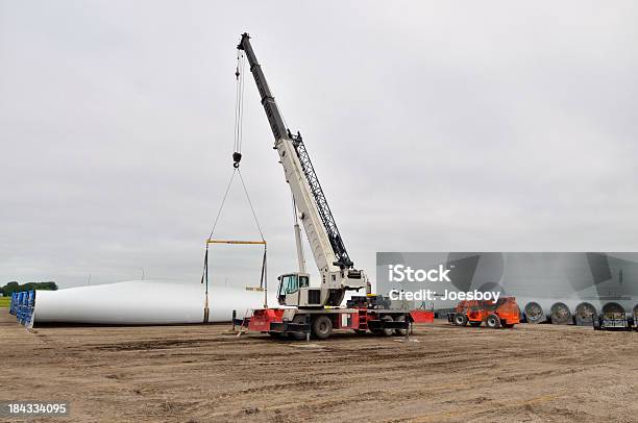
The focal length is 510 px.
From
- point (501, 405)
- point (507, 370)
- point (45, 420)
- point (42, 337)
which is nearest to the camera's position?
point (45, 420)

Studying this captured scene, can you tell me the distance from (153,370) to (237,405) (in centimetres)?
446

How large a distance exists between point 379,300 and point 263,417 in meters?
20.7

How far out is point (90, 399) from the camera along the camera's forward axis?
857cm

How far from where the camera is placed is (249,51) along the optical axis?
25.0 m

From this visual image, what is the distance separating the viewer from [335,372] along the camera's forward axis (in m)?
12.0

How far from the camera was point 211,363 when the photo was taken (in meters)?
13.2

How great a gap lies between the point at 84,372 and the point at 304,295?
1048 centimetres

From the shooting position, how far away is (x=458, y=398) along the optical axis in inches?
358

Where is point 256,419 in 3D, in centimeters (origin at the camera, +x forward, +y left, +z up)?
(746, 92, -307)

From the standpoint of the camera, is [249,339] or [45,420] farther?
[249,339]

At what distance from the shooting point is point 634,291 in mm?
33188

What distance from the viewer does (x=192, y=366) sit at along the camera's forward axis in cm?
1266

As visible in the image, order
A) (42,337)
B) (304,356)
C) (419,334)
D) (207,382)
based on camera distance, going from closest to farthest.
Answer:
(207,382) < (304,356) < (42,337) < (419,334)

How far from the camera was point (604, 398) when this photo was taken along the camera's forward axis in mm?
9438

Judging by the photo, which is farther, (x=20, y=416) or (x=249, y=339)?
(x=249, y=339)

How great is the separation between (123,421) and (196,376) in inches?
154

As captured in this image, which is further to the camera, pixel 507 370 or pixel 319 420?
pixel 507 370

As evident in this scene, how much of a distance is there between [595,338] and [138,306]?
78.9ft

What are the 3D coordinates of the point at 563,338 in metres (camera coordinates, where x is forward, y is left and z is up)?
(23.38, -11.30, -5.85)

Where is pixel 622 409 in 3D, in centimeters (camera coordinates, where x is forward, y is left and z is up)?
(853, -513, -335)

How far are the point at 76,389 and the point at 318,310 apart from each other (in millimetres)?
12358

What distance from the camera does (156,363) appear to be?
516 inches
